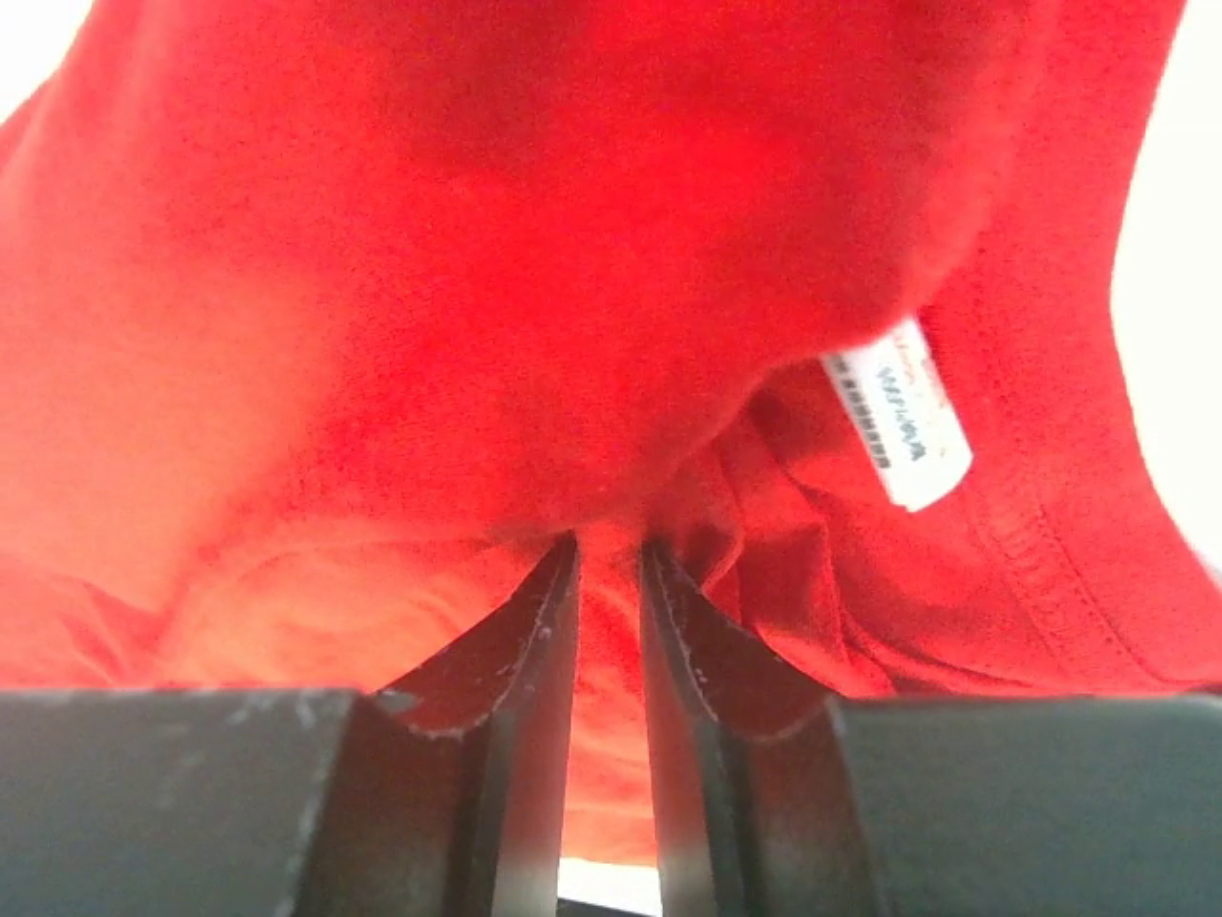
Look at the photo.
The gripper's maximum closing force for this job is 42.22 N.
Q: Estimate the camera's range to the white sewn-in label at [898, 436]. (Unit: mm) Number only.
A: 123
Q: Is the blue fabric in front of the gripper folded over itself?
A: The fabric is folded over itself, but it is red rather than blue.
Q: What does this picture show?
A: A close-up view of a red cloth garment with a small white tag, seen past two dark gripper fingers.
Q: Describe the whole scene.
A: A crumpled red garment fills most of the view, lying over a bright white background. A white tag with dark printing sticks out from under a fold on the right. Two dark gripper fingers reach in from the bottom, with a narrow gap between them.
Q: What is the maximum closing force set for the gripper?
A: The maximum closing force is 42.22 N.
